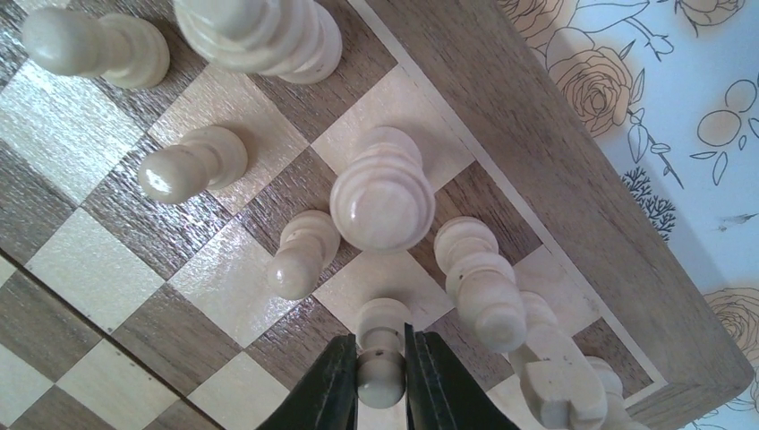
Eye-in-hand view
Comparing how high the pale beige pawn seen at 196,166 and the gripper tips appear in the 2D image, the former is higher.
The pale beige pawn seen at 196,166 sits 6.2 centimeters from the gripper's fingertips.
